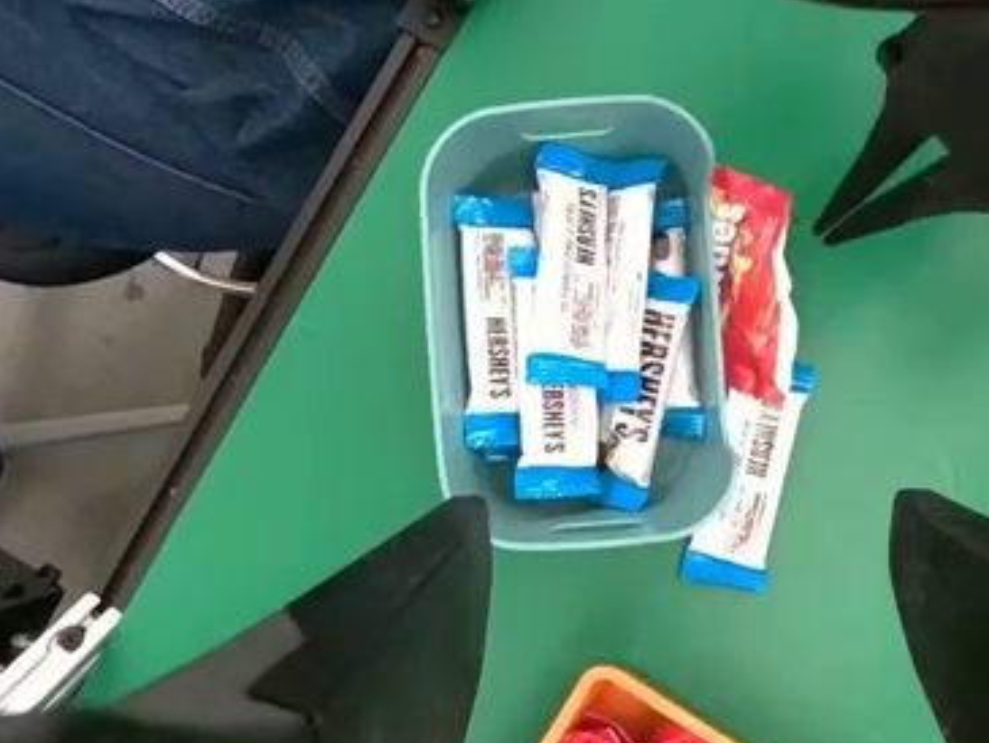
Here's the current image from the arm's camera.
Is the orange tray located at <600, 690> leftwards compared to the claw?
yes
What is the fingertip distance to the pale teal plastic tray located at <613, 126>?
The fingertips are 23.8 centimeters from the pale teal plastic tray located at <613, 126>.
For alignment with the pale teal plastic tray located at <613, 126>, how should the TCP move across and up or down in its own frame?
To center the pale teal plastic tray located at <613, 126> on the tool axis, the gripper moves 0.6 centimeters left and 3.7 centimeters up.
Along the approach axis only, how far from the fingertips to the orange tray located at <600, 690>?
18.1 centimeters in the pointing direction.
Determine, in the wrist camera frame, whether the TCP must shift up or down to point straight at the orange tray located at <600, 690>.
Go down.
